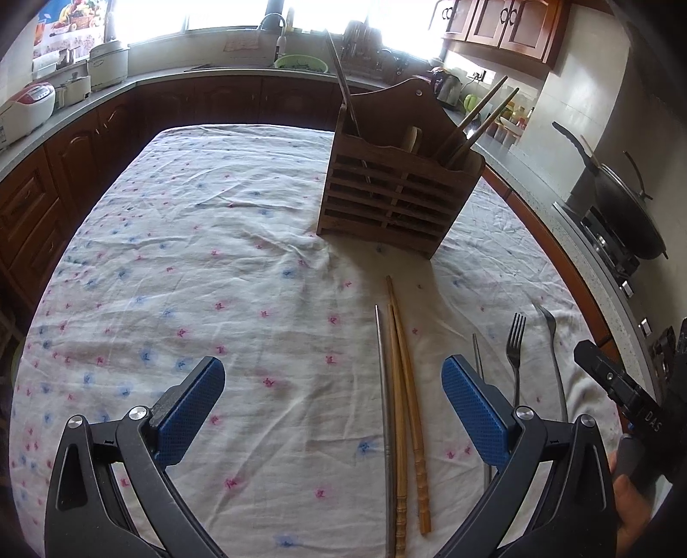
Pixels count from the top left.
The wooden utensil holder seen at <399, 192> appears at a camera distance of 9.6 in.
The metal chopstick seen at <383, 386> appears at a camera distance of 7.4 in.
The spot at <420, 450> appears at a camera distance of 6.2 in.
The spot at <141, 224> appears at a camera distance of 9.5 in.
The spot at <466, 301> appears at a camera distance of 10.6 in.
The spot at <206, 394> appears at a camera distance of 3.5 in.
